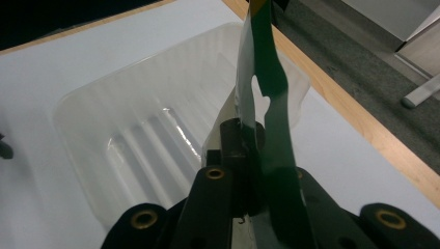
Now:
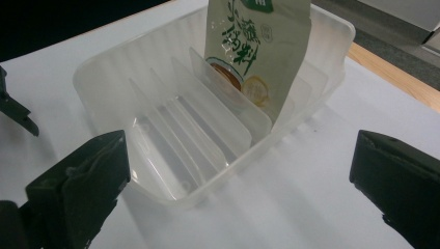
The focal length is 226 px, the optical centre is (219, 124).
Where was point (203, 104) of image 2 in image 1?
[177, 128]
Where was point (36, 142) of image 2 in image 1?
[14, 155]
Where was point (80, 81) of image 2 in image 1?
[60, 116]
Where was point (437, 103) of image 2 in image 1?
[379, 137]
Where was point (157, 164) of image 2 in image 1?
[130, 184]
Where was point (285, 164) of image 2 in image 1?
hidden
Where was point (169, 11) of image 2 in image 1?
[151, 19]
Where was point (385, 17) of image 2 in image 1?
[366, 21]
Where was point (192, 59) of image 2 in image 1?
[168, 88]
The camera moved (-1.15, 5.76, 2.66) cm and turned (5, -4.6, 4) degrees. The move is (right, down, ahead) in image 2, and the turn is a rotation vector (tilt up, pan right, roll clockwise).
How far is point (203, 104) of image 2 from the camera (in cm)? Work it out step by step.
Match in image 1: (177, 128)
Lens distortion: small
Without the rotation = (177, 128) rotated by (-5, 4.6, -4) degrees = (196, 150)
Shift in y = 150 − 104 = 46 px
Pixels from centre = 150 − 124 = 26 px
Depth = (focal length × move down − pixels from centre × move ahead) ÷ shift = (226 × 5.76 − 26 × 2.66) ÷ 46 = (1301.76 − 69.16) ÷ 46 = 1232.6 ÷ 46 = 26.8 cm
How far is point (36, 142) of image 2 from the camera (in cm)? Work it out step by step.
Match in image 1: (14, 155)
Lens distortion: small
Without the rotation = (14, 155) rotated by (-5, 4.6, -4) degrees = (45, 186)
Shift in y = 186 − 142 = 44 px
Pixels from centre = 186 − 124 = 62 px
Depth = (focal length × move down − pixels from centre × move ahead) ÷ shift = (226 × 5.76 − 62 × 2.66) ÷ 44 = (1301.76 − 164.92) ÷ 44 = 1136.84 ÷ 44 = 25.8 cm
